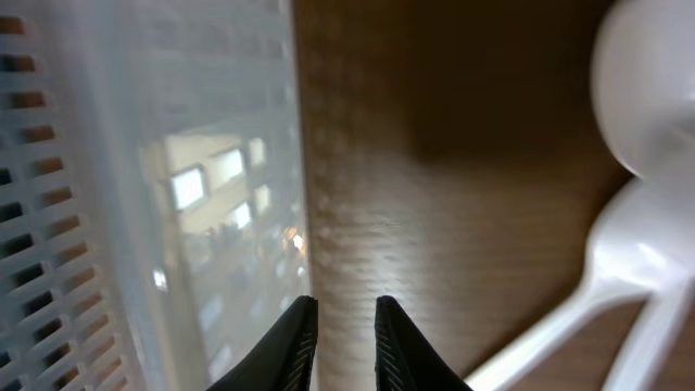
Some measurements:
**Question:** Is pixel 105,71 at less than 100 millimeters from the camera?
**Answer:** no

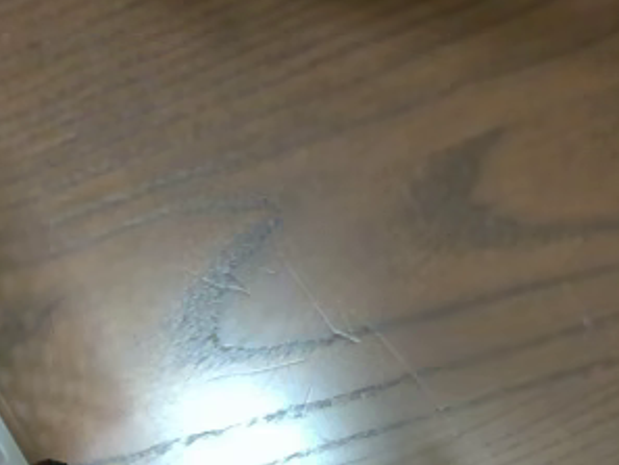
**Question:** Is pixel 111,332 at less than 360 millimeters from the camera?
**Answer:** yes

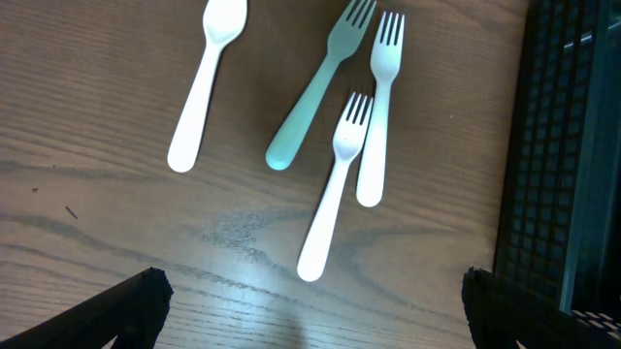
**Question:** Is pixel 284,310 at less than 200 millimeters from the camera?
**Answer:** no

